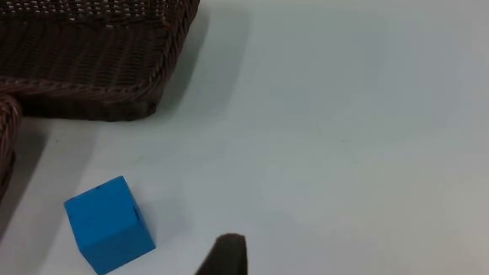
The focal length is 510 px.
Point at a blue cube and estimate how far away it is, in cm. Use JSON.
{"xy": [109, 224], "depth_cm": 39.1}
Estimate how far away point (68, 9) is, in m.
0.606
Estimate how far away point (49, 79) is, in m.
0.552
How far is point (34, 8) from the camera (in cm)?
61.4
